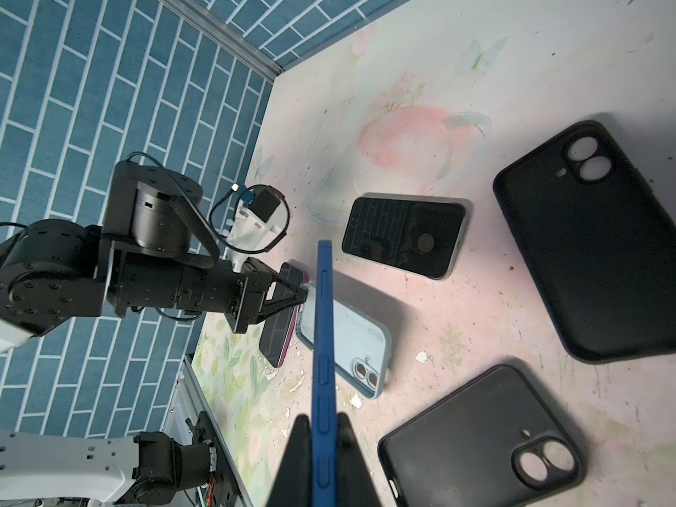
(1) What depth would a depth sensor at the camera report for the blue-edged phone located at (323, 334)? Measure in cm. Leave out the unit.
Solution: 10.1
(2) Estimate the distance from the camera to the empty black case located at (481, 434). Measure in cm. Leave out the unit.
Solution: 22.7
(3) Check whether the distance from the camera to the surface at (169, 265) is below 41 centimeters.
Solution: Yes
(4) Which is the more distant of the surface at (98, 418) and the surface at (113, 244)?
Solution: surface at (98, 418)
